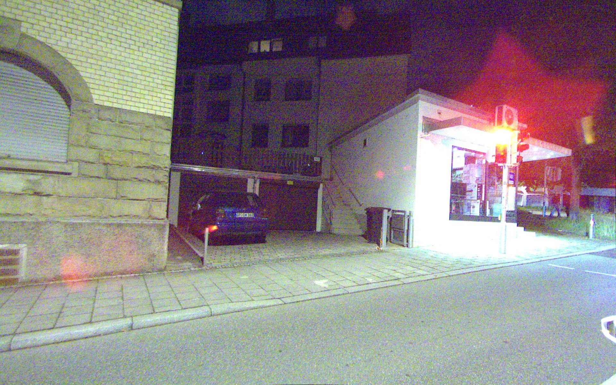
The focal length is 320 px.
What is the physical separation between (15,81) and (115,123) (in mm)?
1402

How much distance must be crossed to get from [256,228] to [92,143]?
421 centimetres

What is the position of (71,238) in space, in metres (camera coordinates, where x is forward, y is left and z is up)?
(4.91, 3.71, -0.65)

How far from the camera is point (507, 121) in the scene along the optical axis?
10.3m

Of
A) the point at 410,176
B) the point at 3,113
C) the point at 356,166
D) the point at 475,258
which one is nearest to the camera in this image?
the point at 3,113

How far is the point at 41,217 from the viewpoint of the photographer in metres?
4.73

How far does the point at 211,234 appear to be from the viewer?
7917 mm

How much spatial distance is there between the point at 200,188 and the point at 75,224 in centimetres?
729

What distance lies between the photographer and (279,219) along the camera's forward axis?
13.3m

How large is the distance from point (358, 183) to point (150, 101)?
28.8 feet

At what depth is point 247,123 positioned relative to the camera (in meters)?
19.3

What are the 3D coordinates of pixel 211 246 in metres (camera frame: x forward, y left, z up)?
(7.77, 2.44, -1.22)

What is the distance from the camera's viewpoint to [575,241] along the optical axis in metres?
10.5

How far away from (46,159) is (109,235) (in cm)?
145

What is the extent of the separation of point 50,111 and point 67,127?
42 cm

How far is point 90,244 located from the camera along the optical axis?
501cm

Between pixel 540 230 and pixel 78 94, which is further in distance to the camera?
pixel 540 230

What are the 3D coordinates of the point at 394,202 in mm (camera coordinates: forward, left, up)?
(9896, -2645, -241)

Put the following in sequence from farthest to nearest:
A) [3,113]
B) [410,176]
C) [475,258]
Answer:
[410,176] > [475,258] > [3,113]

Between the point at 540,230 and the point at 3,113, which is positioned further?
the point at 540,230

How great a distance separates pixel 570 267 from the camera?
7025mm

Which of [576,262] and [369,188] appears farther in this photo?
[369,188]

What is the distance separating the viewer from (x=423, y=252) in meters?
7.88
